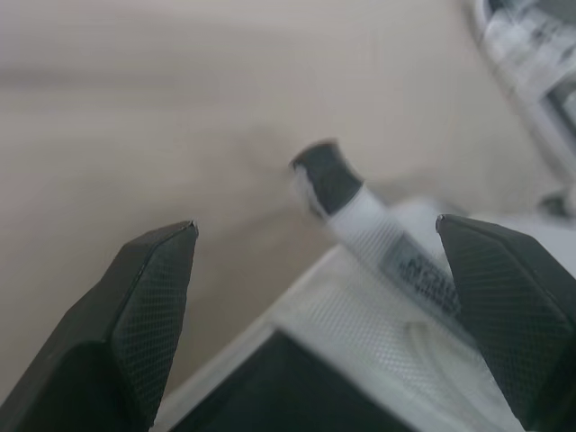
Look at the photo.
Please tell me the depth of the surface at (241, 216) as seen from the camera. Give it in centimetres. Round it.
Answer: 13
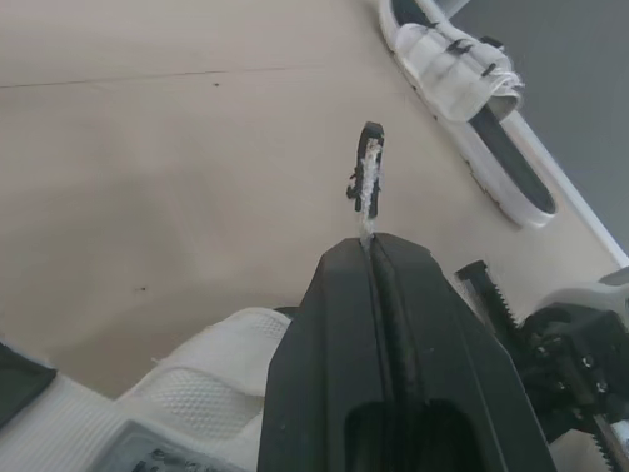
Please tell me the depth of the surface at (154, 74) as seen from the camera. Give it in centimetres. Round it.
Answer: 23
